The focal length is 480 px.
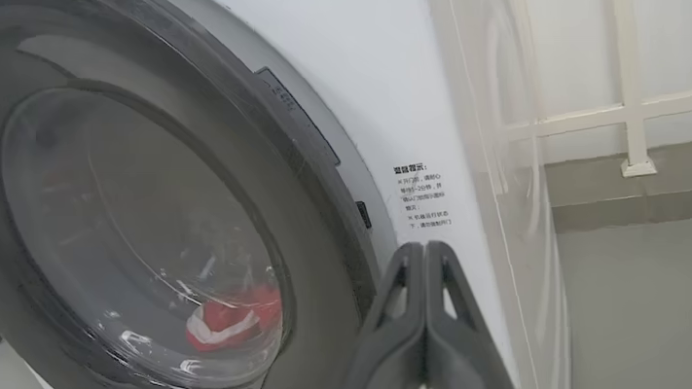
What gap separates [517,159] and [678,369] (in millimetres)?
465

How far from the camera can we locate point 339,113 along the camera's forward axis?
30.6 centimetres

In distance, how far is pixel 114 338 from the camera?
0.54 metres

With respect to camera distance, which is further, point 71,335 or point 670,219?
point 670,219

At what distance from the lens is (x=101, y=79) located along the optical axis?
0.34 metres

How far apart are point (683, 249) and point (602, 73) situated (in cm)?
40.7

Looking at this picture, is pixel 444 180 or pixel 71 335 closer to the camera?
pixel 444 180

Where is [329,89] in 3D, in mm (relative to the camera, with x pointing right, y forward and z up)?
(-10, 302, 66)

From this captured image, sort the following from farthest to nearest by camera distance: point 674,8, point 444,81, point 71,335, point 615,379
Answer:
point 674,8 → point 615,379 → point 71,335 → point 444,81

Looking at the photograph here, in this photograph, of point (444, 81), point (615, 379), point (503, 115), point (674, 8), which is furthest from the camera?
point (674, 8)

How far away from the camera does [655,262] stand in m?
0.82

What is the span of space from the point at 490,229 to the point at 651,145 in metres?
0.97

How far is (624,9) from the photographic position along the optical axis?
0.88 m

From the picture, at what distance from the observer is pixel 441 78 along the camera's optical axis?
0.27 m

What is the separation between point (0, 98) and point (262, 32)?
0.804 ft

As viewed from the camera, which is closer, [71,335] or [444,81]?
[444,81]

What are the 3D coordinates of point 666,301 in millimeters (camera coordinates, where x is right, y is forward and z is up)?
(536, 739, -183)

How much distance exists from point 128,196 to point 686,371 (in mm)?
759

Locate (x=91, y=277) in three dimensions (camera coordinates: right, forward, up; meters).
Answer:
(-0.272, 0.547, -0.089)

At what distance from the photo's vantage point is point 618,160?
1.05 meters

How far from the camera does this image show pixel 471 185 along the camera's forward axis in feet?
0.98

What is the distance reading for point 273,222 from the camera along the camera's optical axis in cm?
31.8

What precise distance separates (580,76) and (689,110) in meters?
0.24
